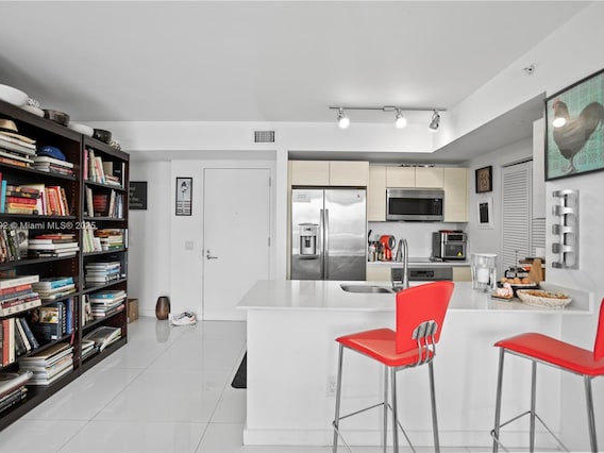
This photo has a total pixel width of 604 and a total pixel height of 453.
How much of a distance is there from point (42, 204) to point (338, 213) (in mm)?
2782

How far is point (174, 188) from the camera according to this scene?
4869mm

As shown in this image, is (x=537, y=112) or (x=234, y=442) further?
(x=537, y=112)

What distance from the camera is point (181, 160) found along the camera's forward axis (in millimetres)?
4819

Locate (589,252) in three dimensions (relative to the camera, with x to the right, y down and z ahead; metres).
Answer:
(1.49, 0.14, 1.90)

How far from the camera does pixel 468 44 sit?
234cm

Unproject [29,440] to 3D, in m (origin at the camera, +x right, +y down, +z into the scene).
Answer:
(-1.60, 1.26, 2.12)

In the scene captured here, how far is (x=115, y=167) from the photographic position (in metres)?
3.83

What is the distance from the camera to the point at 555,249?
209 centimetres

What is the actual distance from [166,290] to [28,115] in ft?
9.99

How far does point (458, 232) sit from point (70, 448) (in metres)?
4.31

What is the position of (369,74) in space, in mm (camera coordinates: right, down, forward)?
(521, -1171, 2814)

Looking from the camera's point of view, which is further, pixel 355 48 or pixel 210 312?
pixel 210 312

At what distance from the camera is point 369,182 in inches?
178

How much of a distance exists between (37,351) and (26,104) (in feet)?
5.69

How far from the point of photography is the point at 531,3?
1922 mm

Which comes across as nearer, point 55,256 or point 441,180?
point 55,256

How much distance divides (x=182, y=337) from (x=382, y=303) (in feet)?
9.08

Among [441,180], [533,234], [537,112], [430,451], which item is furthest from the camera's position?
[441,180]

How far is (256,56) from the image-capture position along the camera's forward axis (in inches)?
99.9

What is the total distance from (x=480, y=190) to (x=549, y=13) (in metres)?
2.54

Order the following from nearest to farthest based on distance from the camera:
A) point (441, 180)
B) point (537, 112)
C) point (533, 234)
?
point (537, 112)
point (533, 234)
point (441, 180)

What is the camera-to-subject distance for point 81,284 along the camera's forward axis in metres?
3.09
